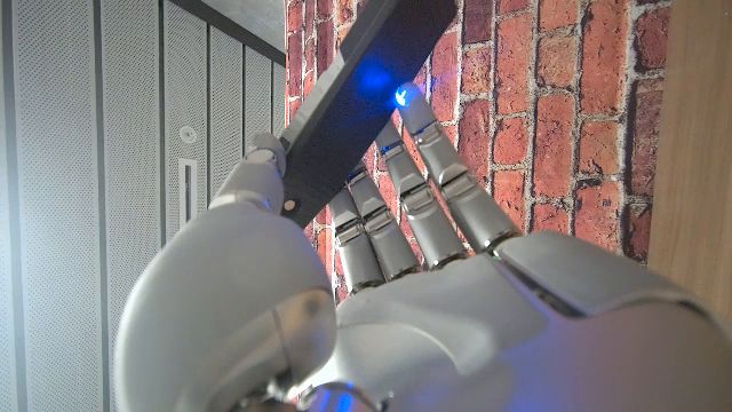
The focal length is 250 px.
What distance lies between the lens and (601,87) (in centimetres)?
44.7

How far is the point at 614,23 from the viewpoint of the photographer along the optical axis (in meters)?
0.436

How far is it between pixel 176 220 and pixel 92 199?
0.279 meters

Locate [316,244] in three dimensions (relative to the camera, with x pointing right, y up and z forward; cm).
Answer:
(-13.3, -9.0, 77.1)

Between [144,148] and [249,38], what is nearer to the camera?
[144,148]

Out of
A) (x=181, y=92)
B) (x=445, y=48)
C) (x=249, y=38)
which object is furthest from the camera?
(x=249, y=38)

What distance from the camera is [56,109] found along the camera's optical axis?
866mm

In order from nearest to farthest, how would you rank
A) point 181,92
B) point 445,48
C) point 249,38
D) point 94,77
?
1. point 445,48
2. point 94,77
3. point 181,92
4. point 249,38

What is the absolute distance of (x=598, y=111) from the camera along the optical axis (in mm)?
449

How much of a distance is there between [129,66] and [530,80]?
1375 mm

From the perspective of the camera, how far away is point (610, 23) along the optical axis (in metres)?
0.438

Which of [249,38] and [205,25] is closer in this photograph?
[205,25]

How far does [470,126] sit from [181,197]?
1.234m

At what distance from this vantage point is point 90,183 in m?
0.935

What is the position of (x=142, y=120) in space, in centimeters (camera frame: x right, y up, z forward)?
(-89.4, 34.4, 104.6)

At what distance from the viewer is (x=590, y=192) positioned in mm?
454

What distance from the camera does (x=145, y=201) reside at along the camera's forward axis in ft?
3.502

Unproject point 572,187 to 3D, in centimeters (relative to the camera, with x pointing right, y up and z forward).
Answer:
(38.7, 4.2, 46.4)

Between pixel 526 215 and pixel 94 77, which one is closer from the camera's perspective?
pixel 526 215

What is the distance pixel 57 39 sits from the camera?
33.88 inches

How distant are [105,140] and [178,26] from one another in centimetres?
56.0

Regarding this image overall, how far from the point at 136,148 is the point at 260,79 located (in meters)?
0.723

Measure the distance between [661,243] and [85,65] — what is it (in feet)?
5.320
